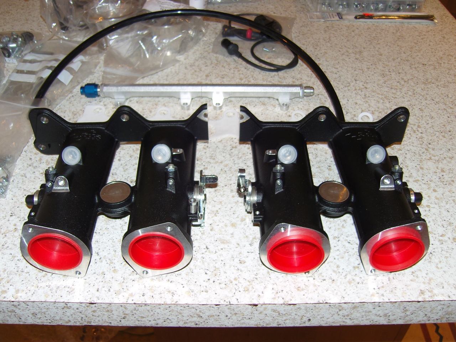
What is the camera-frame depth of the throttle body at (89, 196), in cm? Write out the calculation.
Edges: (25, 198), (206, 198)
Actual span across the view ≈ 18.4 cm
Apparent span = 206 − 25 = 181 px
Focal length ≈ 450 px
Distance from the camera = focal length × actual span ÷ apparent span = 450 × 18.4 ÷ 181 = 45.7 cm
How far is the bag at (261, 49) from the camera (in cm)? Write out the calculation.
Edges: (212, 43), (293, 53)
Actual span across the view ≈ 13.5 cm
Apparent span = √((293 − 212)² + (53 − 43)²) = 82 px
Distance from the camera = focal length × actual span ÷ apparent span = 450 × 13.5 ÷ 82 = 74.1 cm
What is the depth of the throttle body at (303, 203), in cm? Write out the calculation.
Edges: (237, 192), (419, 193)
Actual span across the view ≈ 18.4 cm
Apparent span = √((419 − 237)² + (193 − 192)²) = 182 px
Distance from the camera = focal length × actual span ÷ apparent span = 450 × 18.4 ÷ 182 = 45.5 cm
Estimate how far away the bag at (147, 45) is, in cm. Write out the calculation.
Edges: (103, 71), (206, 25)
Actual span across the view ≈ 17.6 cm
Apparent span = √((206 − 103)² + (71 − 25)²) = 113 px
Distance from the camera = focal length × actual span ÷ apparent span = 450 × 17.6 ÷ 113 = 70.1 cm
